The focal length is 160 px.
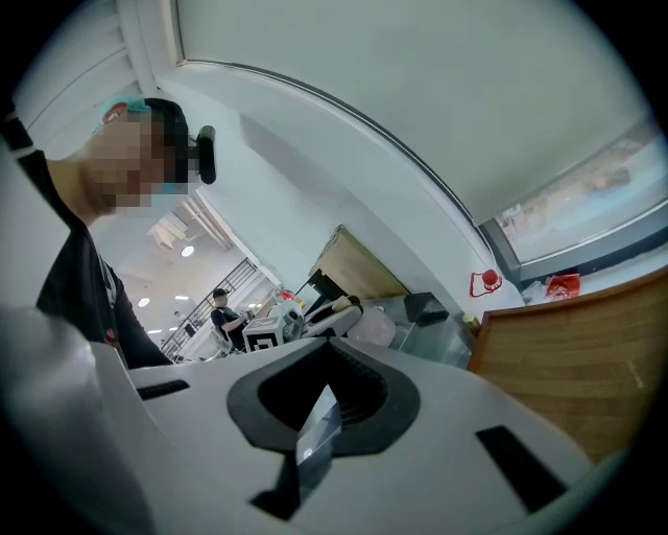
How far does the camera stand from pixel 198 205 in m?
3.933

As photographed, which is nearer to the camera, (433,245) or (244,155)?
(433,245)

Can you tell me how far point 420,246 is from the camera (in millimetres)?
264

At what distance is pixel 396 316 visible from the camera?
0.276 m

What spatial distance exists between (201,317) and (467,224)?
7.960 meters

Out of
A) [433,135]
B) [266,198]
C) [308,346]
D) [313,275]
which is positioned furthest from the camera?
[266,198]

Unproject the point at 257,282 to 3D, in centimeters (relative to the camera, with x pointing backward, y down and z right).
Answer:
(-613.0, 85.9, -311.3)

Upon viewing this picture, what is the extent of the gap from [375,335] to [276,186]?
0.486 meters

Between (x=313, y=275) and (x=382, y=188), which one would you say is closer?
(x=382, y=188)

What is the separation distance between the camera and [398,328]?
243 mm

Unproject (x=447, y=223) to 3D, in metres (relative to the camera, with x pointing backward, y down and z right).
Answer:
(-0.279, -0.080, 0.238)

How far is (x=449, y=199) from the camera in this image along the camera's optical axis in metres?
0.328

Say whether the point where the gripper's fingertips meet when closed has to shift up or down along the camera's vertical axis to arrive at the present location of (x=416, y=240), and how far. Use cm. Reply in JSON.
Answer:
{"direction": "up", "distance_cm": 9.1}

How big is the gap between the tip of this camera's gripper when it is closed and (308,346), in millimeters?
18

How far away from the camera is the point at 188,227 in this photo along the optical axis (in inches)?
174.23

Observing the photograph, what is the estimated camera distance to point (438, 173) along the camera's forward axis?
306 millimetres

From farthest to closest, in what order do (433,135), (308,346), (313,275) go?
(313,275) > (433,135) > (308,346)

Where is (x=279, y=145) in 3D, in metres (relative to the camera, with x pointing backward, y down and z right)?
(-0.289, -0.253, -0.116)

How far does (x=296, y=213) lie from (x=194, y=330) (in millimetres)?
7589

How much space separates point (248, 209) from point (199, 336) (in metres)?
6.880

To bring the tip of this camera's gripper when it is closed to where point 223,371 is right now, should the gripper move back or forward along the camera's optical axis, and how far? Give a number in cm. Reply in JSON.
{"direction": "back", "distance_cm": 5.0}

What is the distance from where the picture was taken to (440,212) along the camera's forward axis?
0.920 feet

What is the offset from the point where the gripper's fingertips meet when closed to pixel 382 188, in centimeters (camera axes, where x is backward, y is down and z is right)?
(-16.4, -18.9, 10.0)

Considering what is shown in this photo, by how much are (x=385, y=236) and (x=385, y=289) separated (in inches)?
6.73

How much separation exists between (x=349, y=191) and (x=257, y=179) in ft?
1.451

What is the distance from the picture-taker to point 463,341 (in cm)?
23.5

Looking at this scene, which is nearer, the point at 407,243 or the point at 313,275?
the point at 407,243
